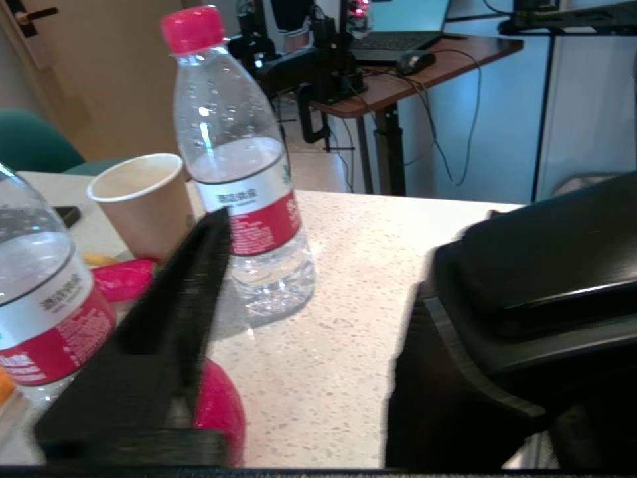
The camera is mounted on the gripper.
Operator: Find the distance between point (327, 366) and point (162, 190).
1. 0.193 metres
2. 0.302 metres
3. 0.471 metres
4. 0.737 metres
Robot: 1.
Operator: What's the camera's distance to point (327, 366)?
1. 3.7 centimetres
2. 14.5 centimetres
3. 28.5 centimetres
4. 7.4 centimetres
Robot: 3.
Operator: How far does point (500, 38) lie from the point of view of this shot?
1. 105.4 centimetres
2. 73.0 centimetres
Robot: 1.
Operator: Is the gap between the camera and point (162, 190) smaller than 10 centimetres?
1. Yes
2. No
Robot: 2.
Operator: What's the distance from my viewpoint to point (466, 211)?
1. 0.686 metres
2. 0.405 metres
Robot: 2.
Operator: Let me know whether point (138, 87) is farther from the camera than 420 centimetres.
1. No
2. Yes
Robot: 1.
